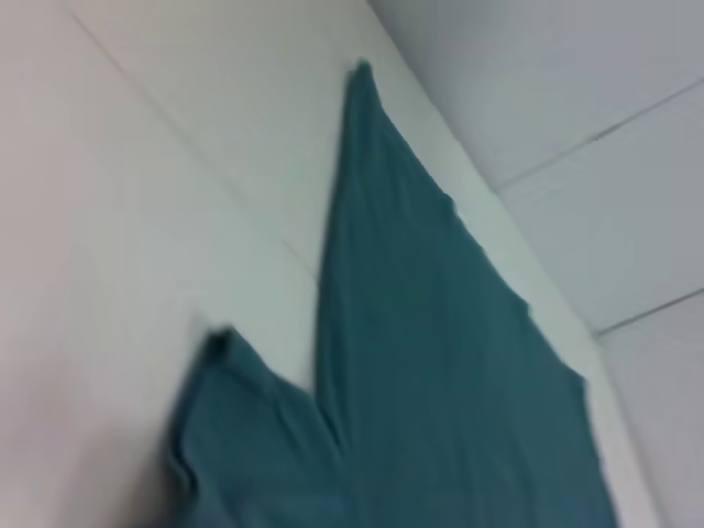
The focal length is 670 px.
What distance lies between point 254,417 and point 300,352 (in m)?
0.063

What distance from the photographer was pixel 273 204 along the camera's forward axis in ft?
1.291

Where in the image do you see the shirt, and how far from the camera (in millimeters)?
[440,375], 488 millimeters

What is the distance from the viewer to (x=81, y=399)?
0.217 m

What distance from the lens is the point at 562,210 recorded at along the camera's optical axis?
1.032m

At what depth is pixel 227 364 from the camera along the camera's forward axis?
0.286m

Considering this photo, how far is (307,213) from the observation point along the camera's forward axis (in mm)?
428

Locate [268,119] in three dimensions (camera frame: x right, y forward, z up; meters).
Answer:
(-0.050, 0.441, 0.098)

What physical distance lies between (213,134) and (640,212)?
844 millimetres

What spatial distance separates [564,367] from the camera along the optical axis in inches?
33.13

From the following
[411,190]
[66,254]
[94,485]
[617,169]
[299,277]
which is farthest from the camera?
[617,169]

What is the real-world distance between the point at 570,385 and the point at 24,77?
0.719m

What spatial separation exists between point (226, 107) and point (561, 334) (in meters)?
0.701

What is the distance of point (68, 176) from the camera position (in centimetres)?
25.7

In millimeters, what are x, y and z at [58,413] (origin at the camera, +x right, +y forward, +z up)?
(-88, 208, -44)

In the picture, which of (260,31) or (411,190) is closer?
(260,31)

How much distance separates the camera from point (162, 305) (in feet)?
0.887

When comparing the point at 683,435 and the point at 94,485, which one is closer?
the point at 94,485
